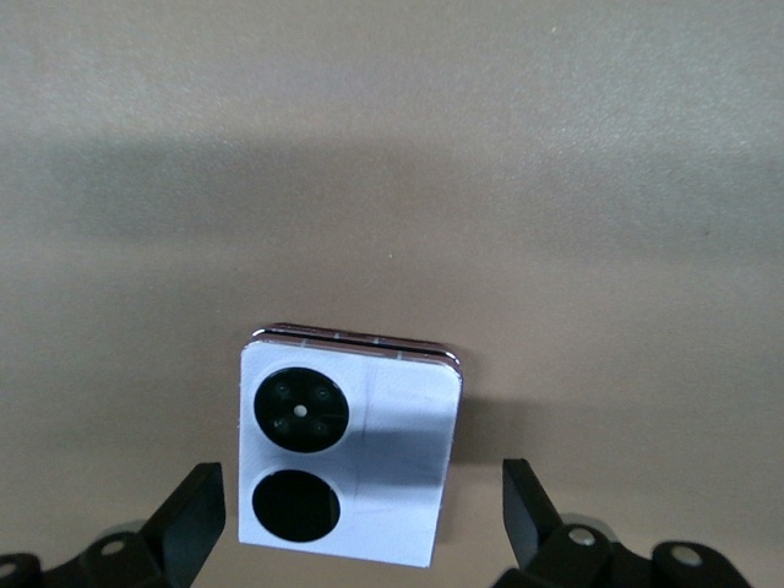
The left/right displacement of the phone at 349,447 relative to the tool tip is 0.2 inches left.
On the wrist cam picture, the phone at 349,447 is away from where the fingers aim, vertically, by 0.3 inches up.
